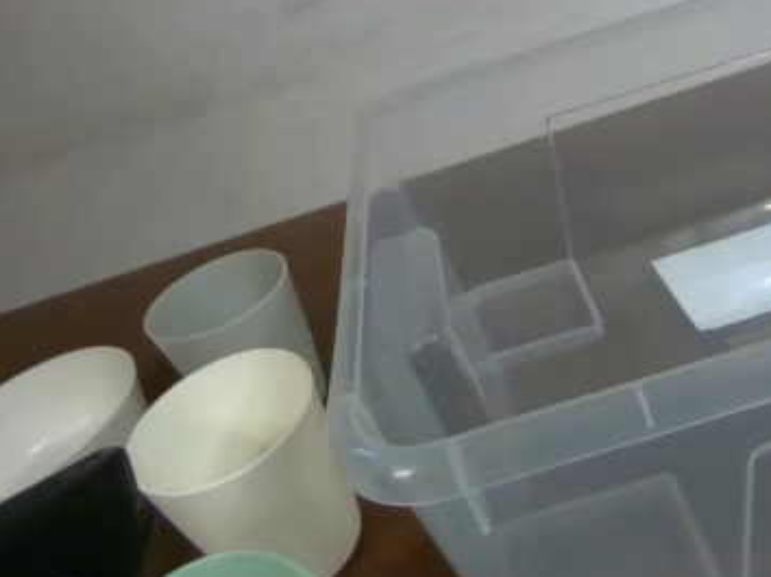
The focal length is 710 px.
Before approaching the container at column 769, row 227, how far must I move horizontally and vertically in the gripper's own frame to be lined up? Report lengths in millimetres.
In the tool frame, pointing the fingers straight at the container at column 769, row 227 calls for a shift of 163 millimetres right and 106 millimetres down.
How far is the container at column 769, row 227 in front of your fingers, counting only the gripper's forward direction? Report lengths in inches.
11.8 inches more.
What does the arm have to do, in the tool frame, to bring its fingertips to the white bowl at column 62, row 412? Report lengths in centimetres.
The TCP reaches the white bowl at column 62, row 412 after a tool-frame translation of 25.5 centimetres left, 21.0 centimetres down and 25.8 centimetres forward.
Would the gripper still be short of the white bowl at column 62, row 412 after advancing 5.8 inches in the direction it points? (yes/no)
yes
